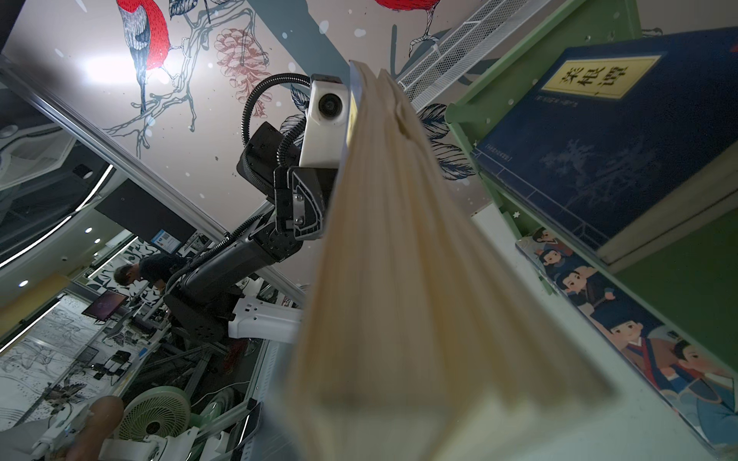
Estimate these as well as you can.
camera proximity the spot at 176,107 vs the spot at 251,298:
spot at 251,298
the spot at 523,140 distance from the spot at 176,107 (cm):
72.3
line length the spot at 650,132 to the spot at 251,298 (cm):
57.2
